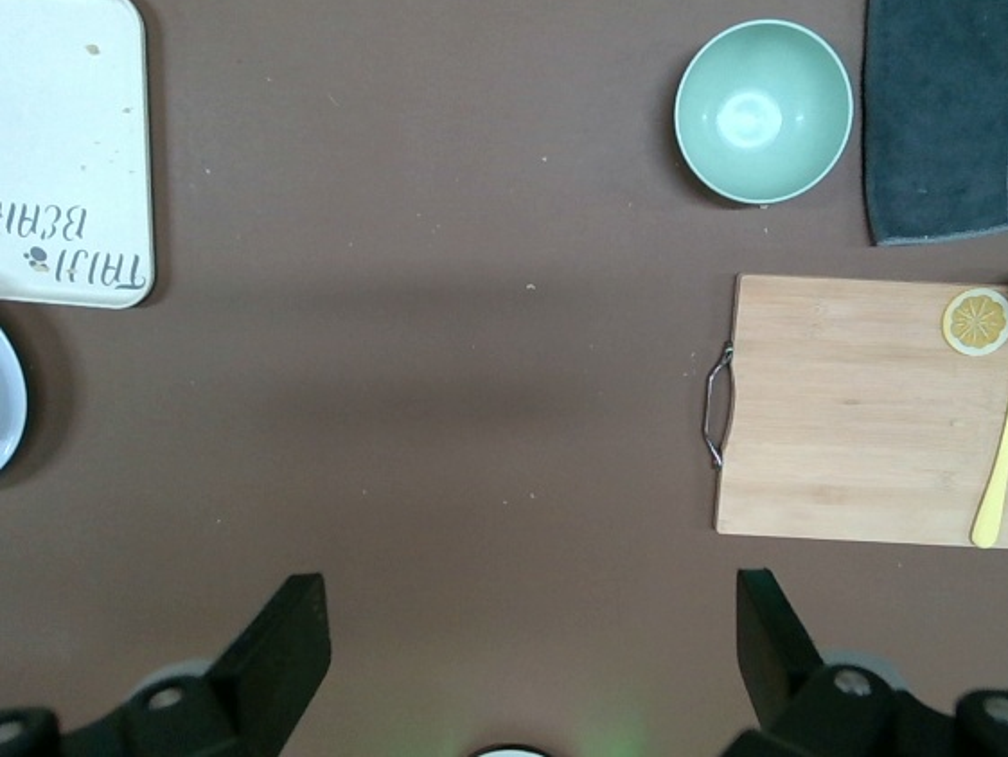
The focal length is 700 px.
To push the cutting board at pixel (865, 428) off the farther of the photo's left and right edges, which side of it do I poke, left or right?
right

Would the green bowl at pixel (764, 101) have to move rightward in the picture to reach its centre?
no

